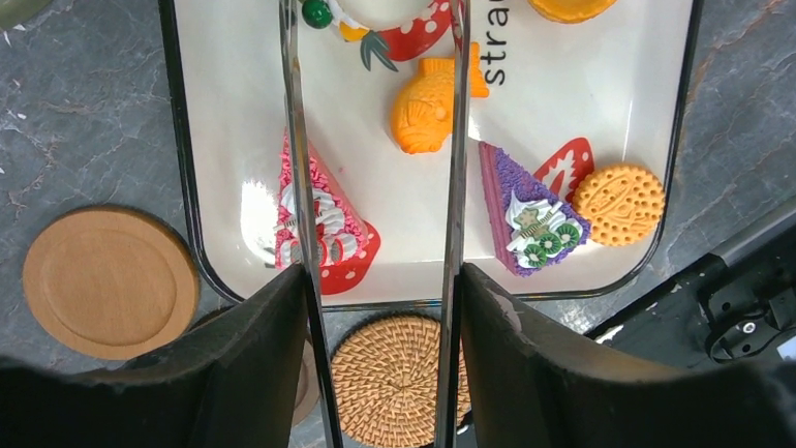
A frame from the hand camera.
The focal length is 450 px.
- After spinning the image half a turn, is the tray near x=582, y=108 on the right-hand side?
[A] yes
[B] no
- B
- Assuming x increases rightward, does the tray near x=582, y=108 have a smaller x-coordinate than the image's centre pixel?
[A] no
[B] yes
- A
